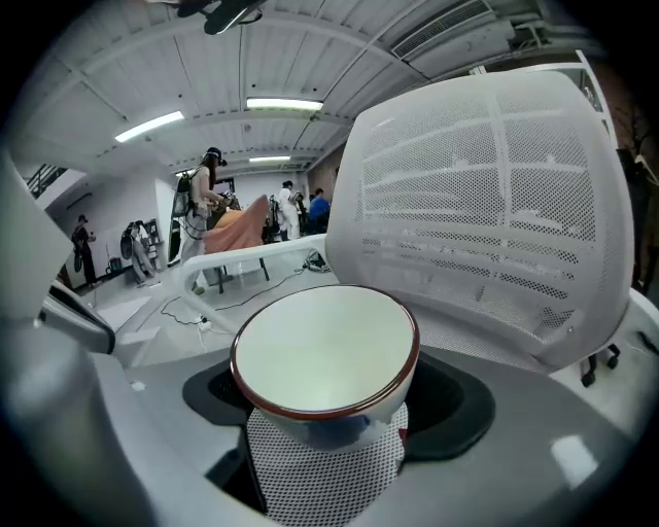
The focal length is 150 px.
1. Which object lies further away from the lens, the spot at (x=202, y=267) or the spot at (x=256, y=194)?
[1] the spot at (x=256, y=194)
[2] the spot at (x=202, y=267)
[1] the spot at (x=256, y=194)
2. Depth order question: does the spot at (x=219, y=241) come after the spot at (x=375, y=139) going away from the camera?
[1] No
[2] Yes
[2] Yes
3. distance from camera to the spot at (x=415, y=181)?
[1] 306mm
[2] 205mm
[2] 205mm
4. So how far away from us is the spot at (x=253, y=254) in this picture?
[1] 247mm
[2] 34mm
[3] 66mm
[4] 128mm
[1] 247mm
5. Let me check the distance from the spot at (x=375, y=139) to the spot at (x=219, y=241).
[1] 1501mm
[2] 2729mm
[1] 1501mm
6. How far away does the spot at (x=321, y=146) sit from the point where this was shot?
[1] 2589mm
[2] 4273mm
[2] 4273mm
